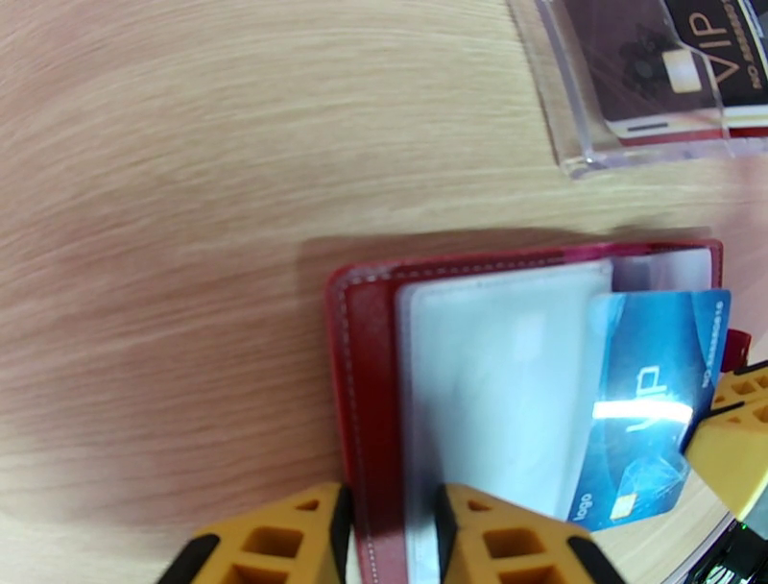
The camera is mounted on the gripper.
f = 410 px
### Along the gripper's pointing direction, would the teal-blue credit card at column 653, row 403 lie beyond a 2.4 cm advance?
No

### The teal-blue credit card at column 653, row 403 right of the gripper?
Yes

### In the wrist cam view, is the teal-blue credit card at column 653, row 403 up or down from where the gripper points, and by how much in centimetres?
Up 1.3 cm

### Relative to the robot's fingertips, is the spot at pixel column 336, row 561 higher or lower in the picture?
Lower

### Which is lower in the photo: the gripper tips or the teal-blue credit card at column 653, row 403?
The gripper tips

